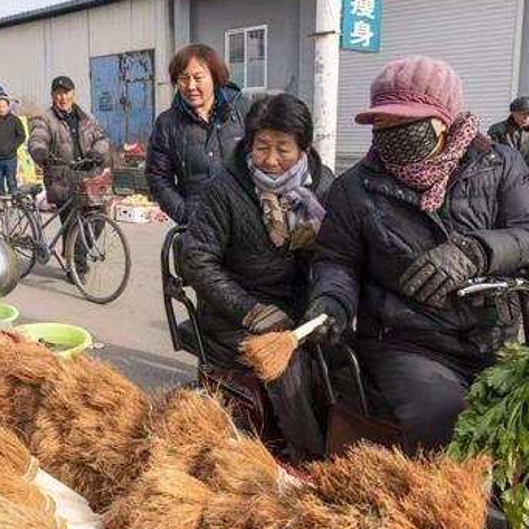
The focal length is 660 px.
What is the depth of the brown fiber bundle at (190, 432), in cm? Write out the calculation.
Endpoints: (154, 453), (213, 396)
Physical size ≈ 12.1 cm
Apparent size = √((213 - 154)² + (453 - 396)²) = 82 px
Distance = focal length · physical size / apparent size = 660 · 12.1 / 82 = 97.4 cm
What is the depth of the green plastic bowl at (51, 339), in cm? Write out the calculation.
Endpoints: (16, 331), (92, 340)
Physical size ≈ 24.2 cm
Apparent size = √((92 - 16)² + (340 - 331)²) = 77 px
Distance = focal length · physical size / apparent size = 660 · 24.2 / 77 = 207.4 cm
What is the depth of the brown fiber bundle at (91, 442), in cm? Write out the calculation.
Endpoints: (39, 399), (136, 474)
Physical size ≈ 20.4 cm
Apparent size = √((136 - 39)² + (474 - 399)²) = 123 px
Distance = focal length · physical size / apparent size = 660 · 20.4 / 123 = 109.5 cm
